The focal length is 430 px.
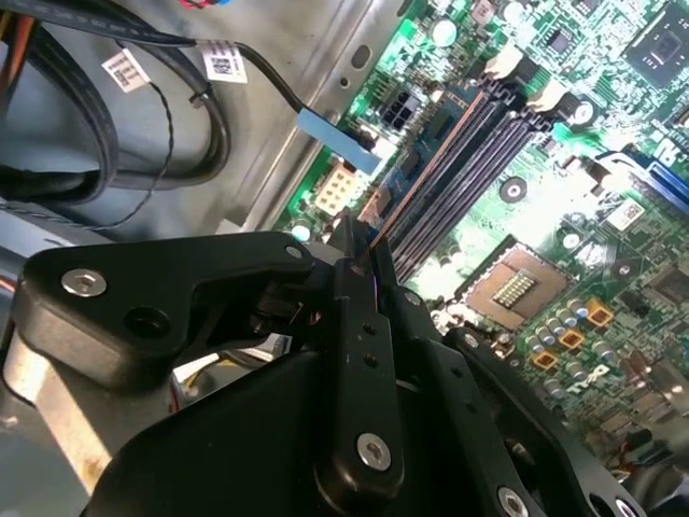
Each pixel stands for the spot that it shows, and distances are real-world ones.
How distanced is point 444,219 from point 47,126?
17.8 cm

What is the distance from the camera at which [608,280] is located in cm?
20.9

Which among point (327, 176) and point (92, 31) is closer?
point (92, 31)

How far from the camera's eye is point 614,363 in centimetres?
23.8

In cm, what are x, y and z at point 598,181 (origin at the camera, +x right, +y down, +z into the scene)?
(10.7, -3.2, 17.8)

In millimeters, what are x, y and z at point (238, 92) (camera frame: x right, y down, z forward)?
(-44, -70, 179)

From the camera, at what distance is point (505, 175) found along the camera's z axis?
18.3 cm

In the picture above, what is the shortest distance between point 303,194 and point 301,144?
2.2 centimetres

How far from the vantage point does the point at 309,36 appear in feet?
0.554

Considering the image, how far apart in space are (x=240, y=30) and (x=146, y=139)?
0.065 metres

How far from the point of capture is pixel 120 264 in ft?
0.251

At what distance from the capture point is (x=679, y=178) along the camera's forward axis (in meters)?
0.172

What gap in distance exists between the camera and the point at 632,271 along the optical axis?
0.206 m

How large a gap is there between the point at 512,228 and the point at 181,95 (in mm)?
158

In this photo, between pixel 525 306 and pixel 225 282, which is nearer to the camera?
pixel 225 282

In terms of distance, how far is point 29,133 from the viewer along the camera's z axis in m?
0.185

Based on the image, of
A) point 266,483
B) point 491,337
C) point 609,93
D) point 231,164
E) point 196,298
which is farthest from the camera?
point 491,337

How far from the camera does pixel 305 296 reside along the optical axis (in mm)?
109

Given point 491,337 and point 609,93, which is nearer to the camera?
point 609,93

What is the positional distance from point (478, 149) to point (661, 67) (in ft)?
0.237

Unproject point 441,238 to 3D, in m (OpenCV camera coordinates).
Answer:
(0.044, -0.009, 0.192)

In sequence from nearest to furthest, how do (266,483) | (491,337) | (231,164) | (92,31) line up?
(266,483)
(92,31)
(231,164)
(491,337)

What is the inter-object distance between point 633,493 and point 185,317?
9.56 inches
